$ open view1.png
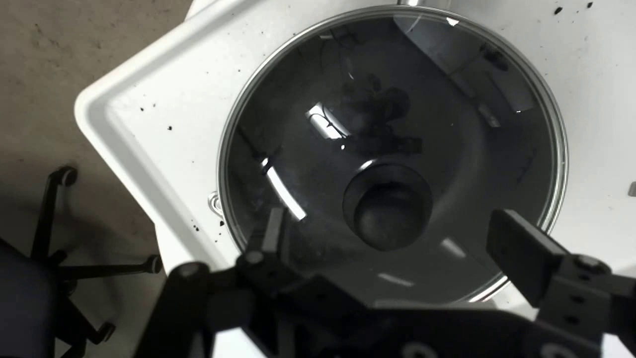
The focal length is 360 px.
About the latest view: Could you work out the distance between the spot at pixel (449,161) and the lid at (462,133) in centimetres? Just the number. 2.9
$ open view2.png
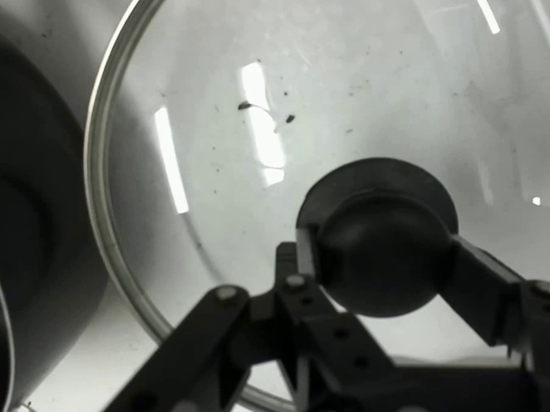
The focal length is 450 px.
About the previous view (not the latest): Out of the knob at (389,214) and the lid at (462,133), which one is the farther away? lid
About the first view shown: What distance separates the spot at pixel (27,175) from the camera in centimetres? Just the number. 129.0
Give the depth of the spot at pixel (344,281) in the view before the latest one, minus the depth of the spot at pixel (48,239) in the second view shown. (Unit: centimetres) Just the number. 15.1
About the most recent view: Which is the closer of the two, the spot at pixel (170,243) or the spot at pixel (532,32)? spot at pixel (532,32)
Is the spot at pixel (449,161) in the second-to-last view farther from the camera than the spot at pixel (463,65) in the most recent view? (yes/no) Yes
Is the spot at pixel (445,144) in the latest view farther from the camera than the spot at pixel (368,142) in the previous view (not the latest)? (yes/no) No
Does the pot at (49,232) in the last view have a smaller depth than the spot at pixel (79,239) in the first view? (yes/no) Yes
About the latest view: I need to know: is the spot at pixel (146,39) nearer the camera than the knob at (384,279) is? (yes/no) No
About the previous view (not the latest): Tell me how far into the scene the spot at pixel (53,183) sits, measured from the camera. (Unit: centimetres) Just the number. 119.5
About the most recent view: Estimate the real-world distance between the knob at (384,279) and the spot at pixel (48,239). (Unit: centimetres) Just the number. 14.7
